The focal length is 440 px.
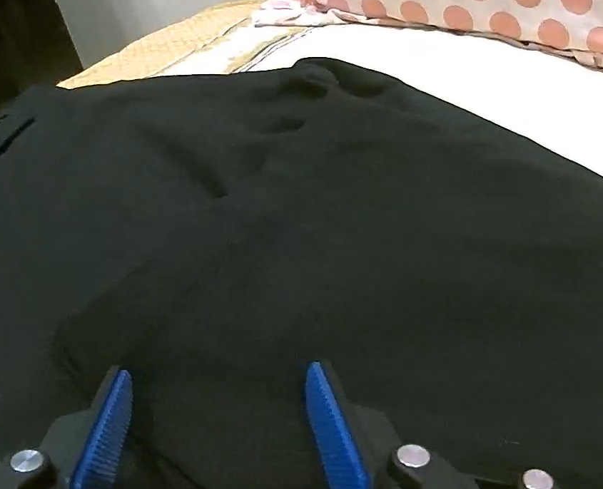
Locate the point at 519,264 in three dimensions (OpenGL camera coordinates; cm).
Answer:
(7.8, -0.6, -14.3)

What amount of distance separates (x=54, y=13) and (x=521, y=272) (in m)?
0.83

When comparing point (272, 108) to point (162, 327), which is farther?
point (272, 108)

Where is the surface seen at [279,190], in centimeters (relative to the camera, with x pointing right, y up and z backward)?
(-0.9, 2.2, -17.8)

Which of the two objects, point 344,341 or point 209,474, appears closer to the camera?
point 209,474

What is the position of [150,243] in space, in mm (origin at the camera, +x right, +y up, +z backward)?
(-60, 1, -170)

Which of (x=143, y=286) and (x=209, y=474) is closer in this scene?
(x=209, y=474)

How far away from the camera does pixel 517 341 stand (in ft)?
0.41

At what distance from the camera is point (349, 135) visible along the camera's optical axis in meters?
0.20

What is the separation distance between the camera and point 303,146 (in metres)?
0.20

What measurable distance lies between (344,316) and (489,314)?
0.156ft

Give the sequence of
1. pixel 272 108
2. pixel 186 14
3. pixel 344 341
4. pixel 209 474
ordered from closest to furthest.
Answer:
pixel 209 474 → pixel 344 341 → pixel 272 108 → pixel 186 14

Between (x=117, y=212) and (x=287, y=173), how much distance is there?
0.08 metres

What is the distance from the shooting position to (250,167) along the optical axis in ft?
0.64

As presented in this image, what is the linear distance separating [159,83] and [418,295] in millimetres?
241

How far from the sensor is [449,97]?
26.0cm

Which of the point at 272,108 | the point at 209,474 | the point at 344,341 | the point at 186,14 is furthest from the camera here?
the point at 186,14

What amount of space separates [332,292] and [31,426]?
0.11 m

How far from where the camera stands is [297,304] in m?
0.14

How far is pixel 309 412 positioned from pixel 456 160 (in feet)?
0.41

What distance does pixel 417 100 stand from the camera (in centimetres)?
22.1

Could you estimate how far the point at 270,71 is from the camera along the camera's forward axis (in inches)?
10.60

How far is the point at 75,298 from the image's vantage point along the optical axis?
0.15 m
